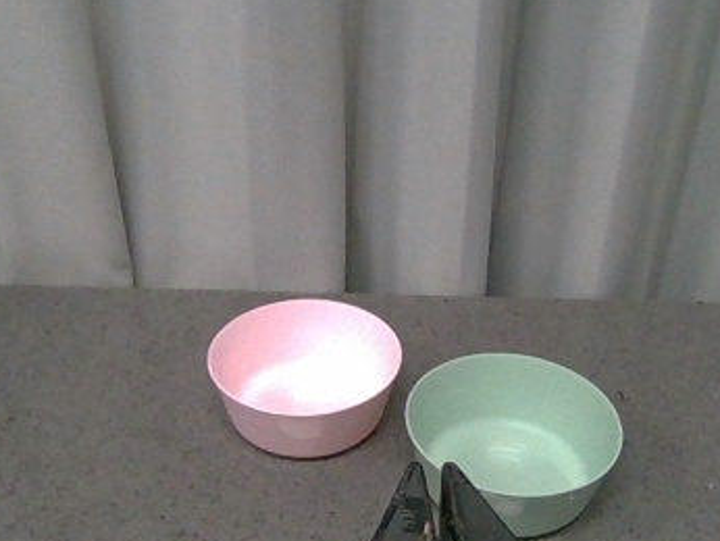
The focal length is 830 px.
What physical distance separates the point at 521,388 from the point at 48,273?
0.39 metres

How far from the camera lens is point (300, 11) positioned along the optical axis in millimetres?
548

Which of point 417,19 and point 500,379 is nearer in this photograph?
point 500,379

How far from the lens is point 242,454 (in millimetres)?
497

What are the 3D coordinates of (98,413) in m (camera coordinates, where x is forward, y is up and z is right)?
(0.530, -0.092, -0.169)

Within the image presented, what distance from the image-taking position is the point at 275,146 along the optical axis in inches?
23.31

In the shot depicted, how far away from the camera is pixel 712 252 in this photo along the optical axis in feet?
2.22

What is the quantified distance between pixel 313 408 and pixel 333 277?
154 mm

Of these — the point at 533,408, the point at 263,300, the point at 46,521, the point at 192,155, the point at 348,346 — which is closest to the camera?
the point at 46,521

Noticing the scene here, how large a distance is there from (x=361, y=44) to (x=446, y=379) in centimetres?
24.9

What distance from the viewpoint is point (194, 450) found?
50.0cm

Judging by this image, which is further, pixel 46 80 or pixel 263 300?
pixel 263 300

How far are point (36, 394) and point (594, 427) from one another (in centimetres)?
35.8

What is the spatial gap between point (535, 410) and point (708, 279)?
0.27 metres

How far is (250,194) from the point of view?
2.016 ft

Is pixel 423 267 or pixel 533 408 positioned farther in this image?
pixel 423 267

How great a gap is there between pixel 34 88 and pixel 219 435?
0.882 ft

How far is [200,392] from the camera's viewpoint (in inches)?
21.64

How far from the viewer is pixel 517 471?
48.5 cm

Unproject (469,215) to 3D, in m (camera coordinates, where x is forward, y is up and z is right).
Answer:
(0.629, 0.041, 0.082)

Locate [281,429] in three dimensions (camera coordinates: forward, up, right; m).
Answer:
(0.470, -0.091, -0.045)

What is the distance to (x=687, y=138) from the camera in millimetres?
646

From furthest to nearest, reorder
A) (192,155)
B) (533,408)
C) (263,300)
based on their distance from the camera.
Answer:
(263,300)
(192,155)
(533,408)
